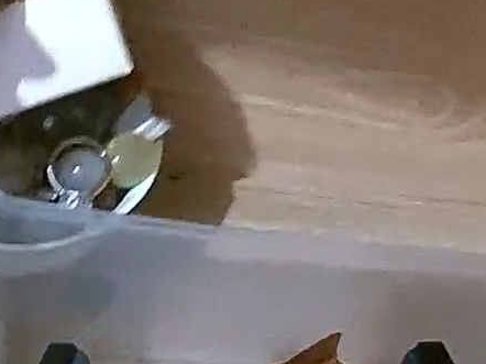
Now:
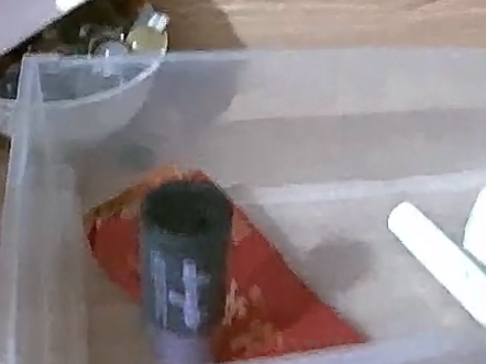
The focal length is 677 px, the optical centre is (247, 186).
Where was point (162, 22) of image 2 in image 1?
[158, 128]
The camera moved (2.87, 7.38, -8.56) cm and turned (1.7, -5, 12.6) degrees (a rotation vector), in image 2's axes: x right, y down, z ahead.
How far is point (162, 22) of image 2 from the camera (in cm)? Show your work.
In image 1: (158, 128)
Lens distortion: small
With the camera's turn undone = (158, 128) rotated by (-1.7, 5, -12.6) degrees = (209, 163)
Shift in y = 163 - 22 = 141 px
Pixels from centre = 163 - 186 = -23 px
Depth = (focal length * move down - pixels from centre * move ahead) / shift = (677 * 7.38 - (-23) * (-8.56)) / 141 = (4996.26 - 196.88) / 141 = 4799.38 / 141 = 34.0 cm
